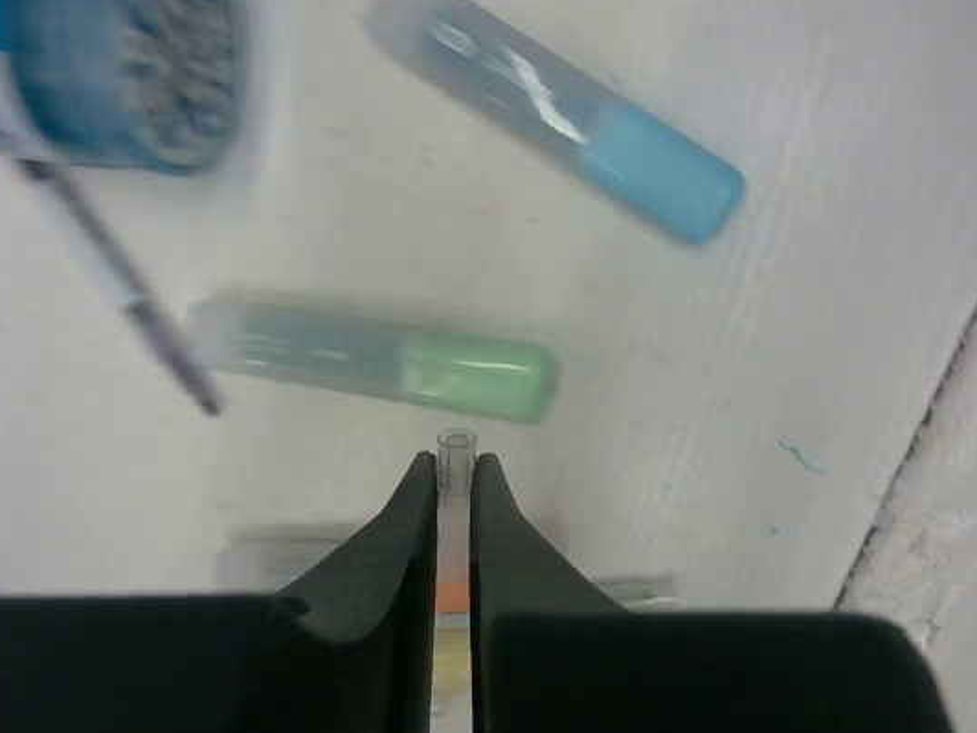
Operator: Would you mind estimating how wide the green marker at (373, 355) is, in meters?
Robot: 0.023
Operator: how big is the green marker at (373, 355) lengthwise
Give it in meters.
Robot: 0.121
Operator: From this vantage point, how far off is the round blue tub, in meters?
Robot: 0.166
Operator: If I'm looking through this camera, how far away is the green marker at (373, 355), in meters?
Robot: 0.221
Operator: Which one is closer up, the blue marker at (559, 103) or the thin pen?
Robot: blue marker
